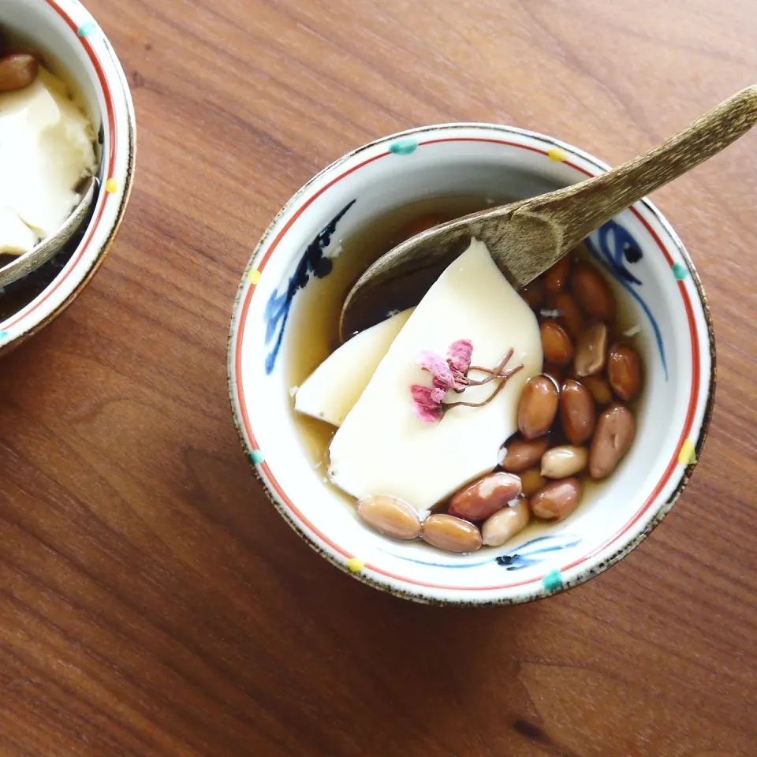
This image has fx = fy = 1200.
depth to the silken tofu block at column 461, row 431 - 0.317 m.
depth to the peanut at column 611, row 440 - 0.310 m.
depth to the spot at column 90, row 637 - 0.331 m.
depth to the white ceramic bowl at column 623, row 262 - 0.307 m.
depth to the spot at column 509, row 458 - 0.321 m.
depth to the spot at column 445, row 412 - 0.315 m.
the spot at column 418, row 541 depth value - 0.311 m.
